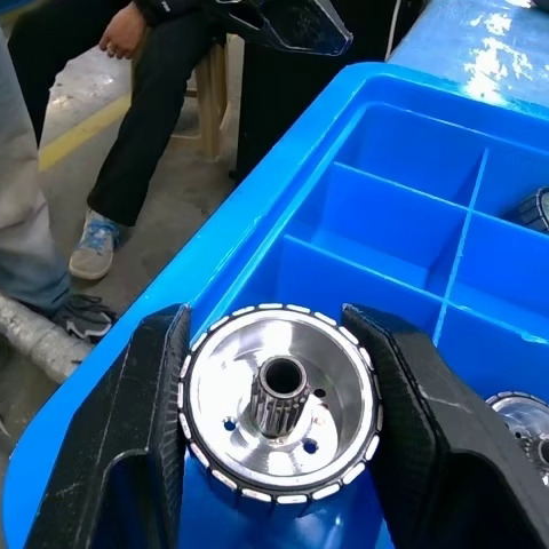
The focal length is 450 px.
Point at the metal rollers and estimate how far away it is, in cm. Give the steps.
Location: (279, 418)
Edges: (229, 316), (333, 493)
Apparent span = sqrt((333 - 229)**2 + (493 - 316)**2) = 205 px
Real span ~ 3.5 cm
Depth = focal length * real span / apparent span = 450 * 3.5 / 205 = 7.7 cm
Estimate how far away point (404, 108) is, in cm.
20.5
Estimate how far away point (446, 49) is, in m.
0.38
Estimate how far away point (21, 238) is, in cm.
82.1
